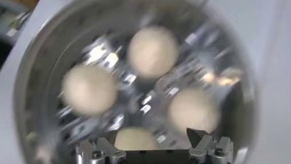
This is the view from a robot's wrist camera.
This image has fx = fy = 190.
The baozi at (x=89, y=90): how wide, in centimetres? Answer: 7.4 centimetres.
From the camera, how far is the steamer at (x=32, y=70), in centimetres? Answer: 22.7 centimetres.
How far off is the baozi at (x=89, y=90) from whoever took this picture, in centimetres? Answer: 25.2 centimetres.
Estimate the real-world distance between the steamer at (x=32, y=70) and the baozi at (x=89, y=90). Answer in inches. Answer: 2.8 inches.
